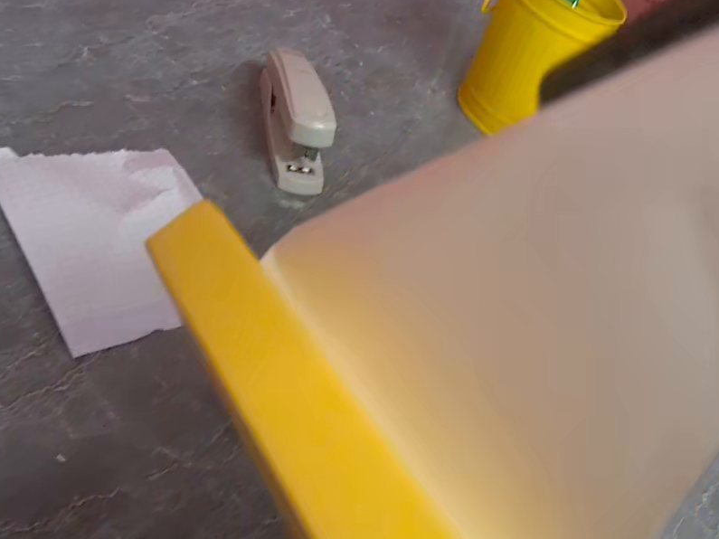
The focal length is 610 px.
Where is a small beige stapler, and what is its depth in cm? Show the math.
Location: (293, 98)
Edge pixels: (291, 50), (310, 196)
Span in the image = √((310 − 291)² + (196 − 50)²) = 147 px
Actual span ≈ 9.4 cm
Depth = focal length × actual span ÷ span in the image = 610 × 9.4 ÷ 147 = 39.0 cm
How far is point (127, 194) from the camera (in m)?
0.325
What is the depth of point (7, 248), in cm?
28.5
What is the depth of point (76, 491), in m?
0.236
